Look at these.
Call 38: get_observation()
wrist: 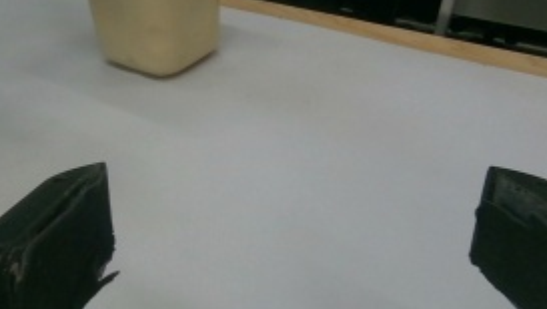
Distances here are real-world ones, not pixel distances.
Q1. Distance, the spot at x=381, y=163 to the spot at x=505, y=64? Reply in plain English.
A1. In the real scene, the spot at x=381, y=163 and the spot at x=505, y=64 are separated by 24.7 cm, point to point.

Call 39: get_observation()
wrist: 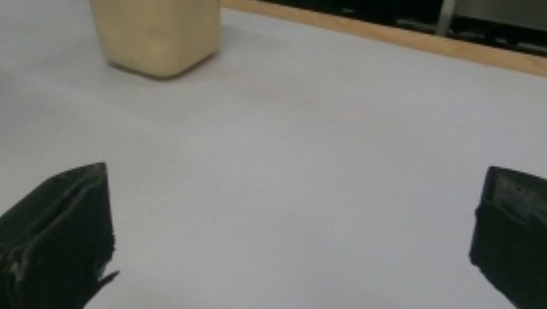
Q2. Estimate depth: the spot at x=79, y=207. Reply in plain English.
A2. The depth of the spot at x=79, y=207 is 7.4 cm.

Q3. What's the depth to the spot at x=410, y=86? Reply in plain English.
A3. From the lens, the spot at x=410, y=86 is about 34.6 cm away.

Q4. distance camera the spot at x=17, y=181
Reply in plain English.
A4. Along the camera's viewing axis, the spot at x=17, y=181 is 24.1 cm out.

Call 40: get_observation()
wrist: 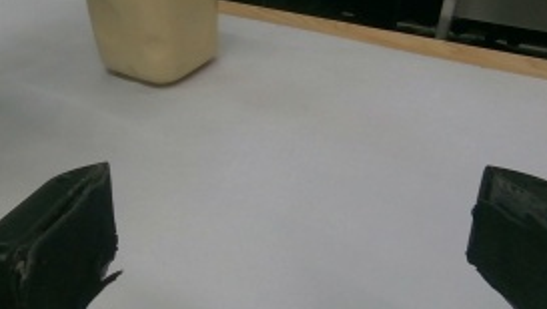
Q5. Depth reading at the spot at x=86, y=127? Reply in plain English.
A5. The range from the camera to the spot at x=86, y=127 is 29.7 cm.

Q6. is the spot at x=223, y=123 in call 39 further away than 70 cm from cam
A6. No

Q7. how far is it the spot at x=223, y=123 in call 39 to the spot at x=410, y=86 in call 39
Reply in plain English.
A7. The distance separating the spot at x=223, y=123 in call 39 and the spot at x=410, y=86 in call 39 is roughly 15.1 cm.

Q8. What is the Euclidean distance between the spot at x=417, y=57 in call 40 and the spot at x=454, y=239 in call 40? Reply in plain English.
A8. The straight-line distance between the spot at x=417, y=57 in call 40 and the spot at x=454, y=239 in call 40 is 22.6 cm.

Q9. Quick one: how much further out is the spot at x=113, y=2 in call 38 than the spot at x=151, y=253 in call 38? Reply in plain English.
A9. Along the viewing axis, the spot at x=113, y=2 in call 38 lies beyond the spot at x=151, y=253 in call 38 by 11.1 cm.

